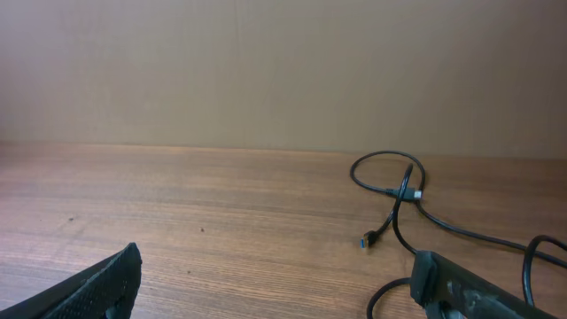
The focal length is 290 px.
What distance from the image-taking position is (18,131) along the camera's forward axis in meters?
0.773

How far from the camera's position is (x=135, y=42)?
604 millimetres

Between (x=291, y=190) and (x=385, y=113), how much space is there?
0.256 metres

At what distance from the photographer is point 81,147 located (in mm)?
714

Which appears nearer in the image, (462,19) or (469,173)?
(462,19)

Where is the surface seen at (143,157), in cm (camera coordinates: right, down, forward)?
(-30.8, -0.3, 64.5)

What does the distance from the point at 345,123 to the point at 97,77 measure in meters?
0.573

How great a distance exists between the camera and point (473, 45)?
0.493 meters

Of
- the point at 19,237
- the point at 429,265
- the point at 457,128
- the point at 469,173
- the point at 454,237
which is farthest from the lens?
the point at 457,128

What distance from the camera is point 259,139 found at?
2.145 feet

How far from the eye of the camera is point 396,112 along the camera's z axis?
571 mm

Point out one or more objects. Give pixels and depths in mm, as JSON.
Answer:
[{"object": "plain beige wall", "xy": [283, 71], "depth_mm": 576}]

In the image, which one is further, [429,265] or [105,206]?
[105,206]

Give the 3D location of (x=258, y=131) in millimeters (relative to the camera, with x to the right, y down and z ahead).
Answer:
(-50, -60, 645)

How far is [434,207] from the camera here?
42.8 cm

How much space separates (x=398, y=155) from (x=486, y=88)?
196mm

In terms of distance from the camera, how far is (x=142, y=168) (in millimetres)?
593

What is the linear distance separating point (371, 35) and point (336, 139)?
214 millimetres
